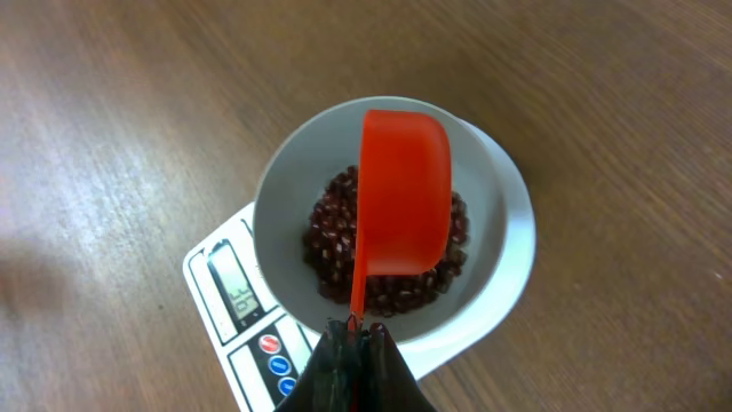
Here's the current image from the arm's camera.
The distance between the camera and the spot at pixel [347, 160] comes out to 21.9 cm.
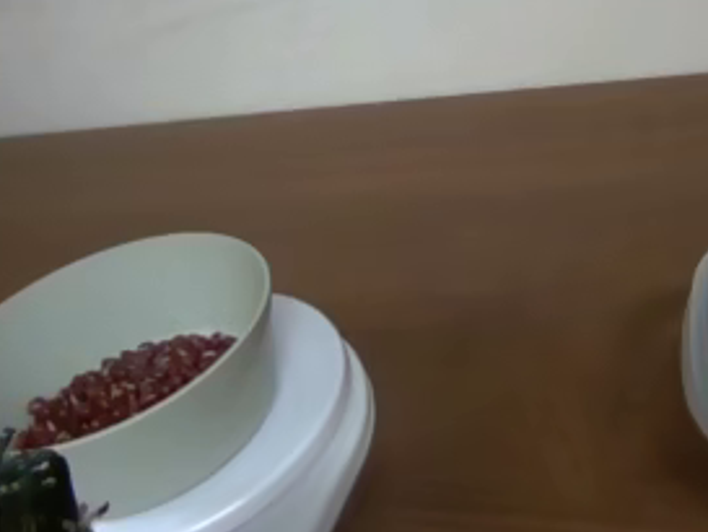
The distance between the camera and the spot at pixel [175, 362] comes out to 35.2 cm.
